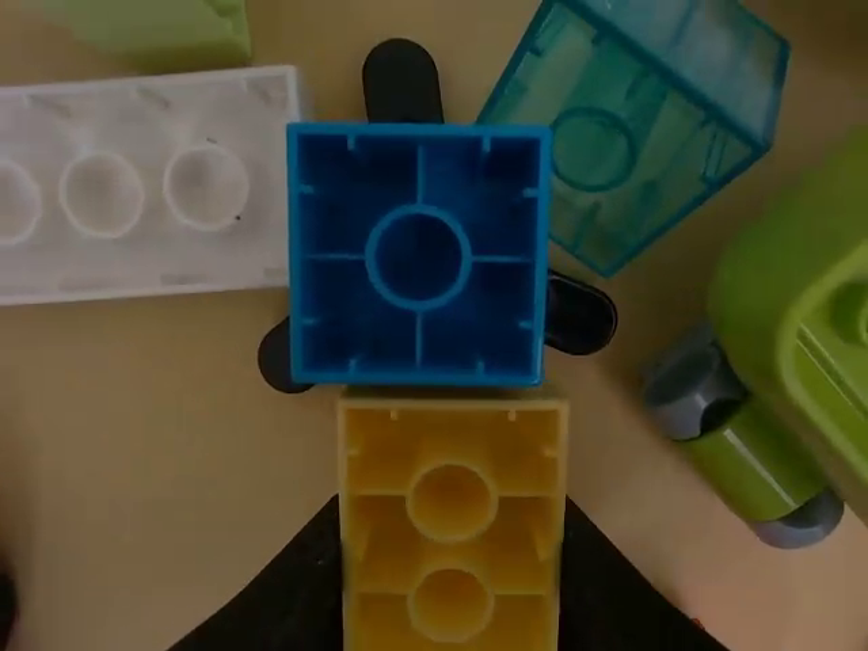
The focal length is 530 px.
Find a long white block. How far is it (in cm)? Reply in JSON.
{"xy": [149, 183], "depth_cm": 8.0}
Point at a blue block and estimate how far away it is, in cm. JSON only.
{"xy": [419, 254], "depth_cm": 7.1}
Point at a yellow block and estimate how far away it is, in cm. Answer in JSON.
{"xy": [452, 521], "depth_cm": 7.4}
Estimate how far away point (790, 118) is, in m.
0.089
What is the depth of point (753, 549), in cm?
9.9
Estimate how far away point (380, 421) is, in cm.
7.5
